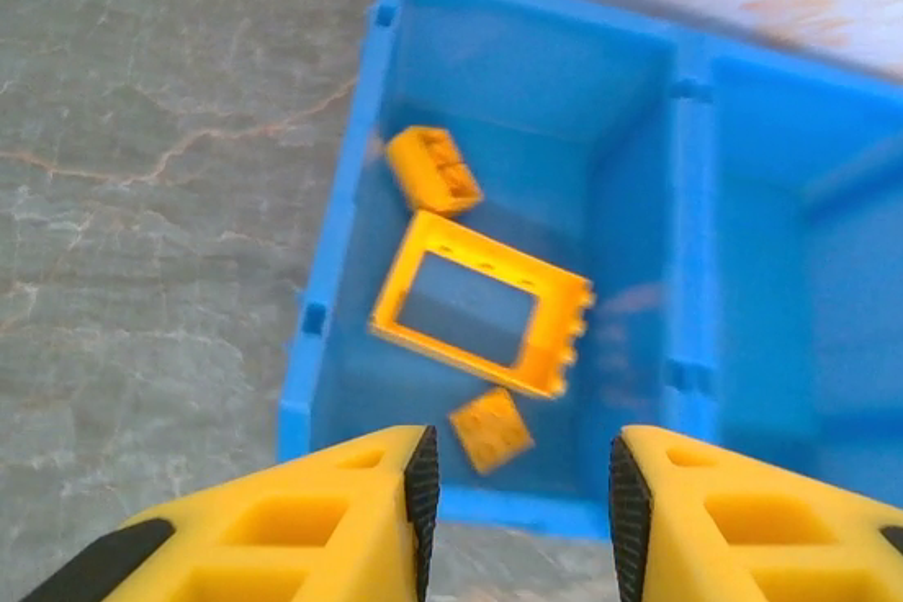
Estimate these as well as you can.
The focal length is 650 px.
Pick the small orange studded plastic brick seen at column 493, row 432 as your reference: is the blue bin seen at column 750, row 198 to the left or to the right in the frame?
Answer:
Right
Which way in the image, up or down, should the robot move the small orange studded plastic brick seen at column 493, row 432 to put it at the blue bin seen at column 750, row 198?
Answer:
Up
Would the small orange studded plastic brick seen at column 493, row 432 be too wide for fingers opened to 2 cm? Answer yes or no.
Answer:
Yes
